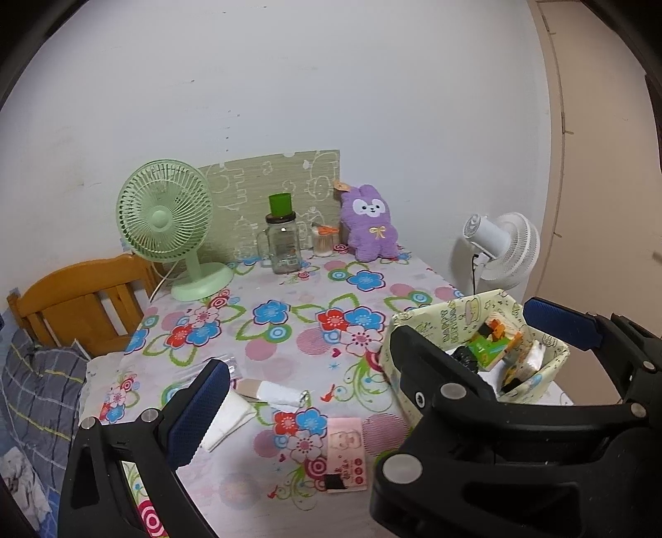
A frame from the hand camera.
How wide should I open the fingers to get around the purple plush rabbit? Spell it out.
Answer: Twelve centimetres.
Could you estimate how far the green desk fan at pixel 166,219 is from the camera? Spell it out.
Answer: Thirty-nine centimetres.
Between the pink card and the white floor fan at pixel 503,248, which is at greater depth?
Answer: The white floor fan.
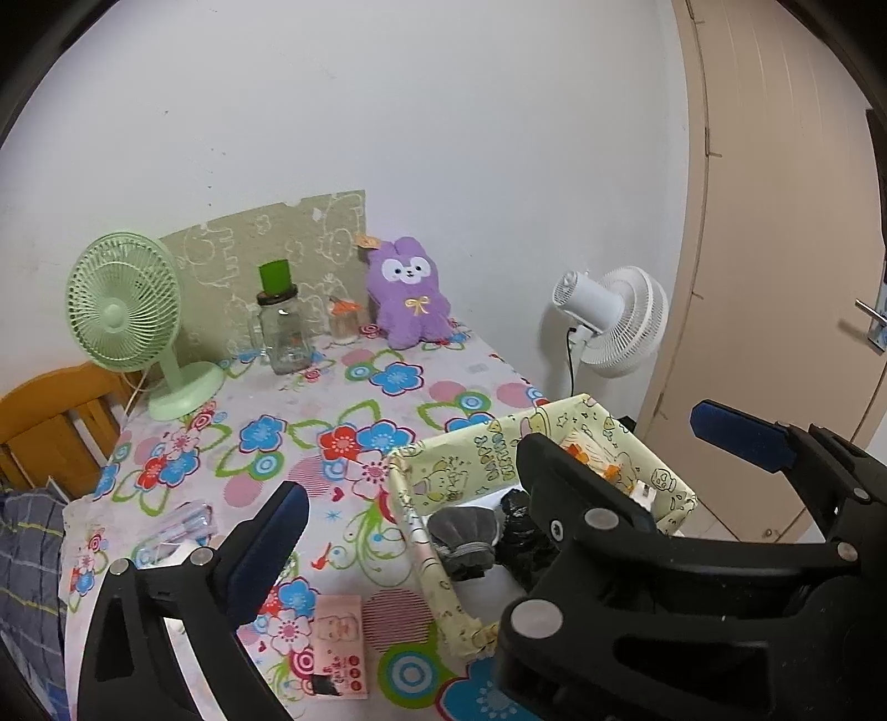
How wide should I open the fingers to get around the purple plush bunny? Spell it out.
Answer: Fourteen centimetres.
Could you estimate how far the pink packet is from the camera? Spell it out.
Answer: Twenty centimetres.
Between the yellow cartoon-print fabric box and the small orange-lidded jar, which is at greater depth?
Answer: The small orange-lidded jar.
